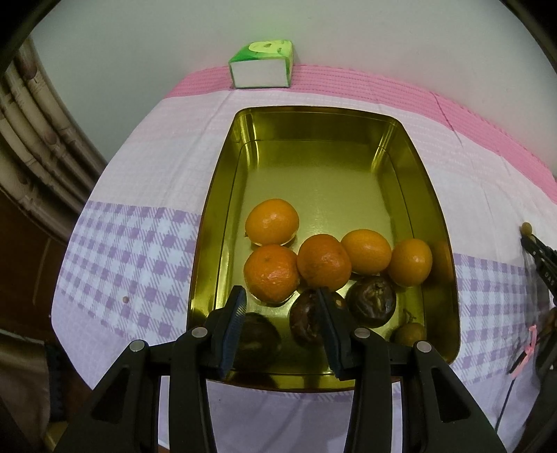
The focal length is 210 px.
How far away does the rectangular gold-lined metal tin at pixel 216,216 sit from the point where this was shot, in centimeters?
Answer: 15.9 centimeters.
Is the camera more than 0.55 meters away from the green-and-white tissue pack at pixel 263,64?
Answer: No.
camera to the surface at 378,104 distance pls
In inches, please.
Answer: 10.7 inches.
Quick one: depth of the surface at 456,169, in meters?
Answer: 0.211 meters.
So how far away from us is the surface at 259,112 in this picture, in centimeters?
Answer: 19.4 centimeters.
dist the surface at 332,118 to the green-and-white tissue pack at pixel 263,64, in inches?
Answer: 7.1 inches.
